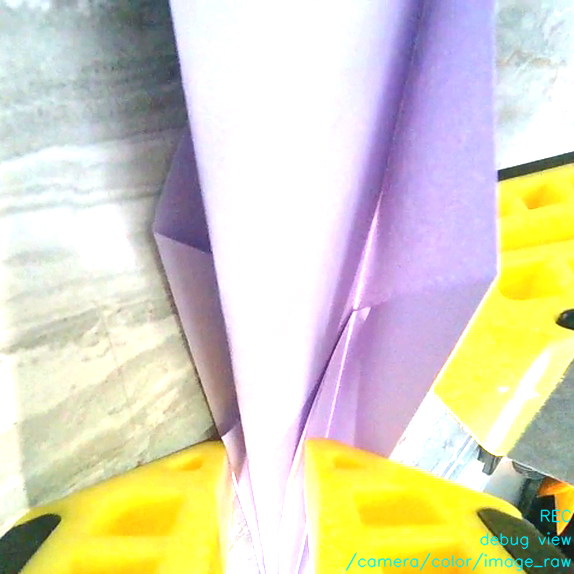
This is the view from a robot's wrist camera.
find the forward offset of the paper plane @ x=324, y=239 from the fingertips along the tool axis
0.9 centimetres
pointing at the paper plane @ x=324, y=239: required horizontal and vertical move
1.0 centimetres to the right and 4.4 centimetres up
